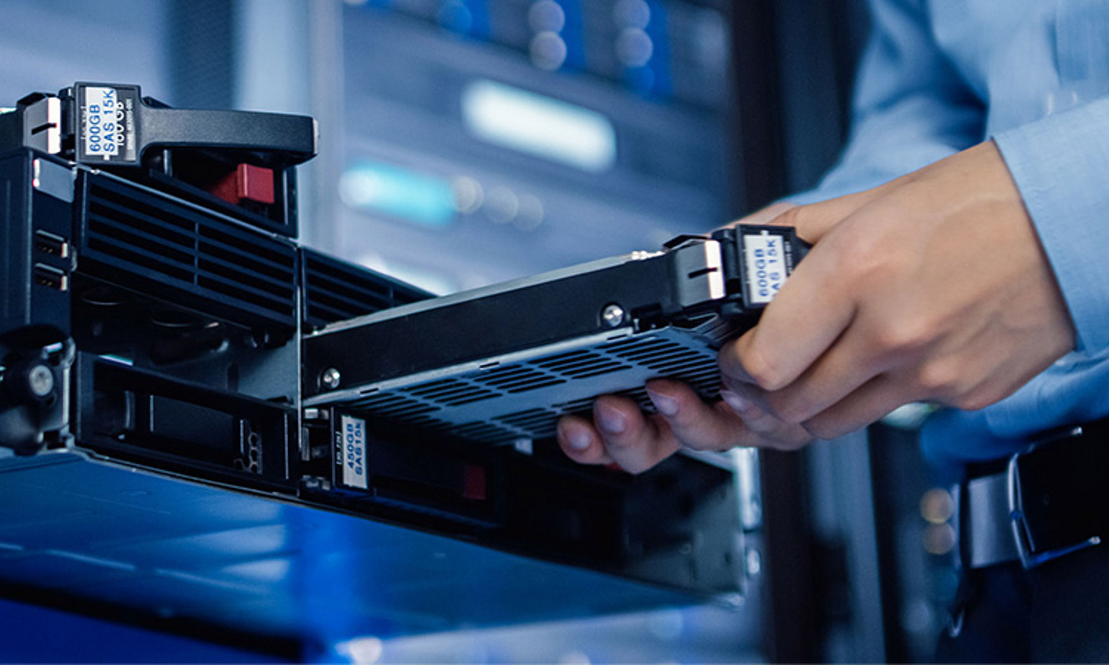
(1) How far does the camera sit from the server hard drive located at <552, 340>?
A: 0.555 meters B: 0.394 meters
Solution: A
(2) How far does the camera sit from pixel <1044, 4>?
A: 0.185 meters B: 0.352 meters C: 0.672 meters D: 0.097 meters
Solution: C
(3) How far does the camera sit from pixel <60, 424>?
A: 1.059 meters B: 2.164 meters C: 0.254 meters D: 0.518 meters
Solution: D
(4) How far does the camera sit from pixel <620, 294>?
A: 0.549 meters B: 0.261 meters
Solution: A
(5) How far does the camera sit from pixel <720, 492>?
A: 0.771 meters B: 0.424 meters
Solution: A
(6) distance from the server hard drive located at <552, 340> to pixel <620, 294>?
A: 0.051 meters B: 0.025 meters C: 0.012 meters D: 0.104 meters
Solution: B
